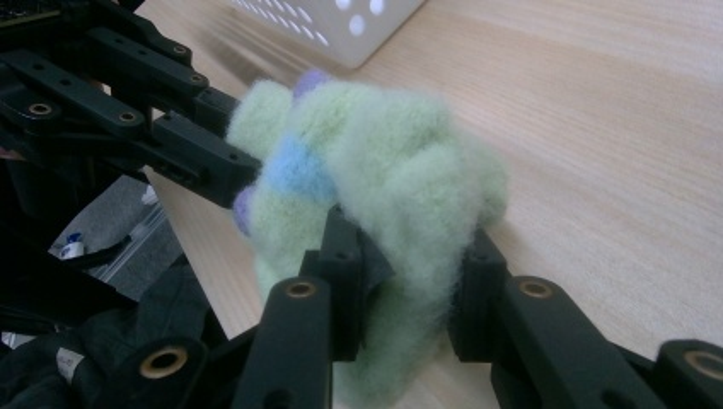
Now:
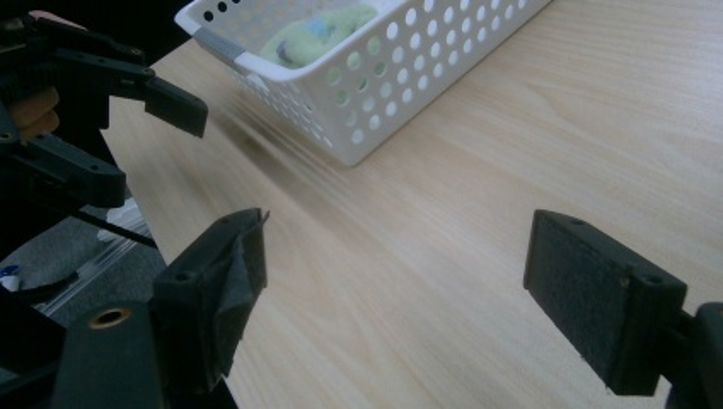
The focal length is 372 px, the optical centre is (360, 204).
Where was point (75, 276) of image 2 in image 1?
[129, 239]
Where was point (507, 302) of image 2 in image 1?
[563, 207]
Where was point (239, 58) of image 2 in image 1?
out of view
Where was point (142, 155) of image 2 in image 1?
hidden
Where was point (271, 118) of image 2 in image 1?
[264, 32]
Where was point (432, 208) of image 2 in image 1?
[456, 103]
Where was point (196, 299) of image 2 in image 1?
on the gripper
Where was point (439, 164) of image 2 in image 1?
[463, 48]
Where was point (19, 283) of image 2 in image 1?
[84, 248]
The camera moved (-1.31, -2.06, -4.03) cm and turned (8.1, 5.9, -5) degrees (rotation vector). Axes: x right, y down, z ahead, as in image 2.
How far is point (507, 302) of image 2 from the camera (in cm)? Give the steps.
Same point in image 1: (563, 207)
Lens distortion: small
Corrected for the turn = (563, 207) rotated by (-8.1, -5.9, 5) degrees = (515, 274)
Parallax in y = 274 - 302 = -28 px
Pixels from centre = 274 - 204 = 70 px
Depth = (focal length * move down - pixels from centre * move ahead) / parallax = (372 * (-2.06) - 70 * (-4.03)) / (-28) = (-766.32 - (-282.1)) / (-28) = -484.22 / (-28) = 17.3 cm
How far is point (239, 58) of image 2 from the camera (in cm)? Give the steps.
Same point in image 1: out of view, so can't triangulate
Depth ≈ 22.0 cm
